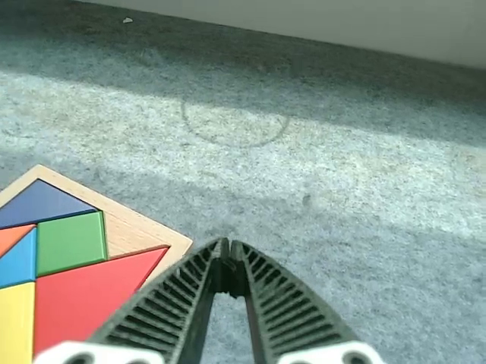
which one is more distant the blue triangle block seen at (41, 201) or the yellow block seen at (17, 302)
blue triangle block
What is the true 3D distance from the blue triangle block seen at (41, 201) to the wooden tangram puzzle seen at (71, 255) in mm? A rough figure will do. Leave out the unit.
46
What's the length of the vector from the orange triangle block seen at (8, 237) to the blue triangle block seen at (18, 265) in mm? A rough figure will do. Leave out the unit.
21
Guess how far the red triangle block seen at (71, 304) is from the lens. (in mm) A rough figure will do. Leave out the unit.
170
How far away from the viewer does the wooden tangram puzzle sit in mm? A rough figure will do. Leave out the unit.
186
